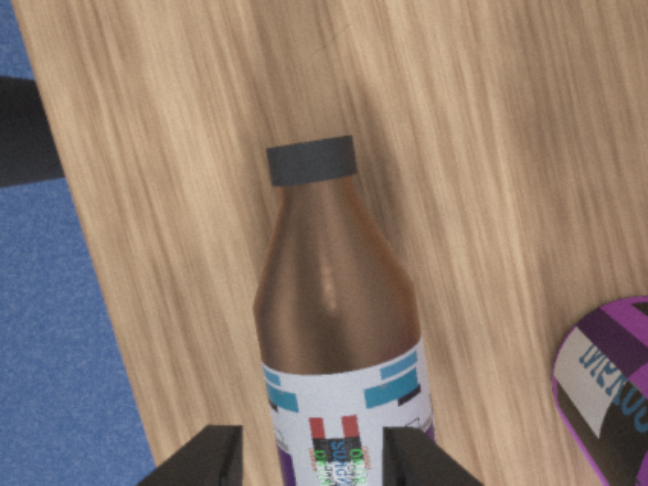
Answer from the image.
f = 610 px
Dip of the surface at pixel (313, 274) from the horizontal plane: 25°
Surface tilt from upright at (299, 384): 65°
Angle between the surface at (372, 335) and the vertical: 63°
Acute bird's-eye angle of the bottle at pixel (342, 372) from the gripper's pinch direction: 80°
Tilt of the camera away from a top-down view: 12°
